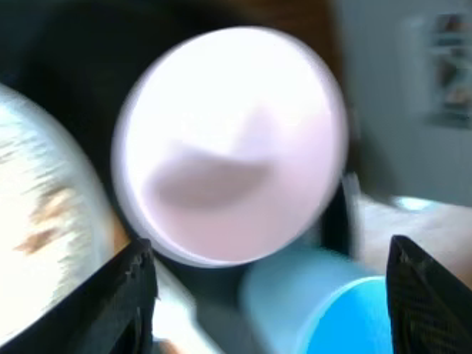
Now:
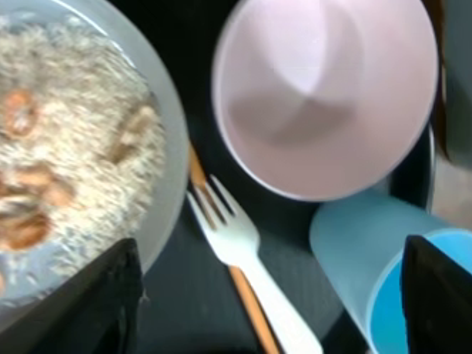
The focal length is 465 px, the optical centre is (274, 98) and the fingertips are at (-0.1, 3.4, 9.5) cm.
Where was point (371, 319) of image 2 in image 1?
out of view
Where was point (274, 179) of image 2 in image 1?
[199, 247]
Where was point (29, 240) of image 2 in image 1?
out of view
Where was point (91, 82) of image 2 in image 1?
[3, 172]
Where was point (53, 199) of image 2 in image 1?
out of view
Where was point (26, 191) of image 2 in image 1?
out of view
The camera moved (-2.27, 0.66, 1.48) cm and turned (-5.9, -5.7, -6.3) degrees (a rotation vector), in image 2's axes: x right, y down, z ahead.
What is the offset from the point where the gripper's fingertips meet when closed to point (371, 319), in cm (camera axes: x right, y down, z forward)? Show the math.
Match in image 1: out of view, so can't triangulate
Depth ~ 22.2 cm
Right of the camera ~ 4.6 cm
Down from the camera ~ 10.7 cm
Offset = (right, down, depth) - fingertips = (4.6, 10.7, 22.2) - (-0.1, 3.4, 9.5) = (4.7, 7.3, 12.7) cm
Between the fingers? no
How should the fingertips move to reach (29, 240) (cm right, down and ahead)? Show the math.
Match in image 1: out of view, so can't triangulate
Depth ~ 21.0 cm
Right of the camera ~ -11.2 cm
Down from the camera ~ 6.5 cm
Offset = (right, down, depth) - fingertips = (-11.2, 6.5, 21.0) - (-0.1, 3.4, 9.5) = (-11.1, 3.1, 11.5) cm
Between the fingers? no
